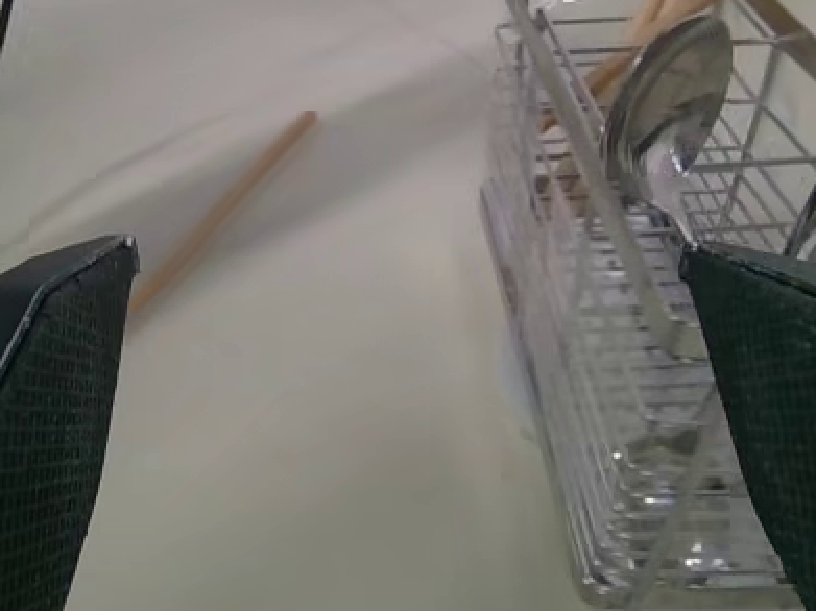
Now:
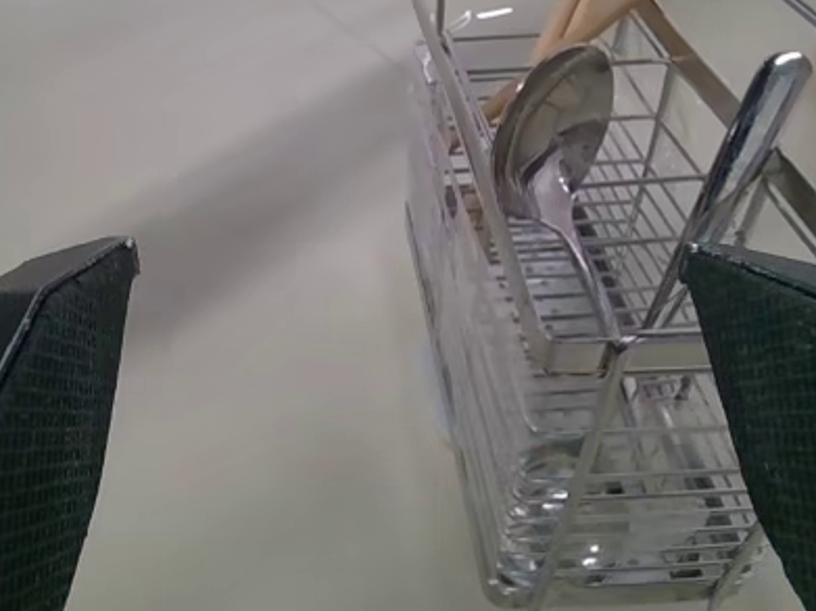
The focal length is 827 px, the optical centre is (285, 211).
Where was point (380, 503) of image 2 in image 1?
[462, 497]
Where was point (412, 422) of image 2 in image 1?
[491, 415]
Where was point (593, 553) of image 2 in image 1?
[696, 553]
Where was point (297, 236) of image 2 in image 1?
[367, 226]
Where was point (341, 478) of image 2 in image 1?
[420, 471]
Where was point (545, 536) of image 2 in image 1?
[647, 533]
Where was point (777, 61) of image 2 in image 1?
out of view
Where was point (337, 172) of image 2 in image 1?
[405, 162]
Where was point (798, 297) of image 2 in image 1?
on the gripper
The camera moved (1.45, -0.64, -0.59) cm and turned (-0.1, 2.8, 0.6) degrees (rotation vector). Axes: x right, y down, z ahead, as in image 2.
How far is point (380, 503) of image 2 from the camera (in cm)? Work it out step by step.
In image 1: (462, 497)
Lens distortion: small
With the camera's turn undone = (462, 497) rotated by (0.1, -2.8, -0.6) degrees = (423, 491)
Disparity in x = 423 - 380 = 43 px
Pixels from centre = 423 - 285 = 138 px
Depth = (focal length * move right - pixels from centre * move ahead) / disparity = (827 * 1.45 - 138 * (-0.59)) / 43 = (1199.15 - (-81.42)) / 43 = 1280.57 / 43 = 29.8 cm
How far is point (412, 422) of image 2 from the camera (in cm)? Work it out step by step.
In image 1: (491, 415)
Lens distortion: small
With the camera's turn undone = (491, 415) rotated by (0.1, -2.8, -0.6) degrees = (451, 409)
Disparity in x = 451 - 412 = 39 px
Pixels from centre = 451 - 285 = 166 px
Depth = (focal length * move right - pixels from centre * move ahead) / disparity = (827 * 1.45 - 166 * (-0.59)) / 39 = (1199.15 - (-97.94)) / 39 = 1297.09 / 39 = 33.3 cm
